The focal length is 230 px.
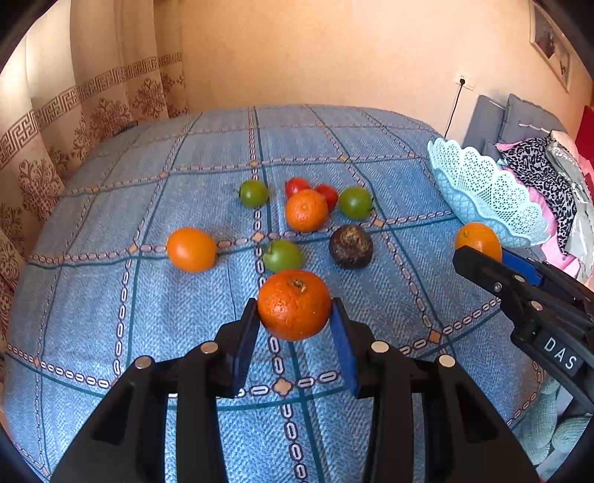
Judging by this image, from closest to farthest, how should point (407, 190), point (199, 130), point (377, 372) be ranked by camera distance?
point (377, 372) → point (407, 190) → point (199, 130)

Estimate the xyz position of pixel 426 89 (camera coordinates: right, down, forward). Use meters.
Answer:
(0.733, -0.868, 0.889)

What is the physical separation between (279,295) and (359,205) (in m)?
0.142

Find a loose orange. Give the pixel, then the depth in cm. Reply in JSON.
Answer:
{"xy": [191, 249], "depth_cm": 16.4}

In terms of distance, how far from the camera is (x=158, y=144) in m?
0.315

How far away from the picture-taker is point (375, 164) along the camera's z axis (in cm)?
30.0

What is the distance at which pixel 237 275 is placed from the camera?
18.2 centimetres

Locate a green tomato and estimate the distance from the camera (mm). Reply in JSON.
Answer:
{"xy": [283, 256], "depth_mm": 171}

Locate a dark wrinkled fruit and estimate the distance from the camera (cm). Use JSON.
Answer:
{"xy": [351, 245], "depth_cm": 18.2}

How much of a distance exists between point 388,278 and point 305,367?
10.4cm

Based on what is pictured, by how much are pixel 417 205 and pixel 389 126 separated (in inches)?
9.91

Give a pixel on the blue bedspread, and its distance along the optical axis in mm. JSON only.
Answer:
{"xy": [111, 297], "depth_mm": 151}

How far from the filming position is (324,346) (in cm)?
14.8

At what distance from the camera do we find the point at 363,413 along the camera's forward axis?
118 millimetres

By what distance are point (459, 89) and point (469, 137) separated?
352mm

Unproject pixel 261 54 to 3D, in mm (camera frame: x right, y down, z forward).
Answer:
(-147, -853, 745)

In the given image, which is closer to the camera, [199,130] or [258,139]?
[258,139]

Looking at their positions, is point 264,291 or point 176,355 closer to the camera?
point 264,291

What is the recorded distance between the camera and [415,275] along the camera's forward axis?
0.188 metres

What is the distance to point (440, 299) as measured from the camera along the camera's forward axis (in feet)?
0.569

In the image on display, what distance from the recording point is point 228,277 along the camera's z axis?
179 mm

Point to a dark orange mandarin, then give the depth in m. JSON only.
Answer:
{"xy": [294, 305], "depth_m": 0.101}
